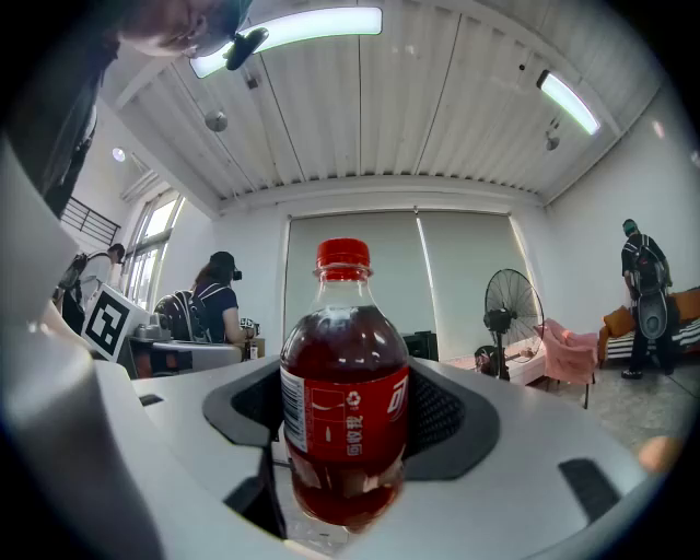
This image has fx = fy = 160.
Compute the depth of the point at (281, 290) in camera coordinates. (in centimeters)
About 188.1 cm.
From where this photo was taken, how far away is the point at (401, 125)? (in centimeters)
About 134.6 cm.
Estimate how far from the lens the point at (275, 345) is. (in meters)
About 1.592 m.
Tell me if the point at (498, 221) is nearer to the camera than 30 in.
No.
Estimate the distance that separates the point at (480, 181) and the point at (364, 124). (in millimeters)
About 2011 mm.
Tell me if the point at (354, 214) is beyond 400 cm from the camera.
No.
